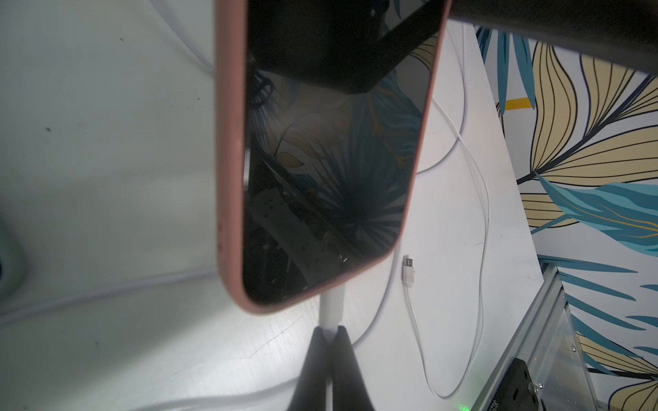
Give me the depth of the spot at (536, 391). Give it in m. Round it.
It's 0.30 m away.
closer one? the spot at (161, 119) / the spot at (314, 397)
Closer: the spot at (314, 397)
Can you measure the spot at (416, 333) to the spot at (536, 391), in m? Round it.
Looks like 0.24 m.
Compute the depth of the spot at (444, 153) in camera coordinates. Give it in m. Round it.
Approximately 0.28 m.
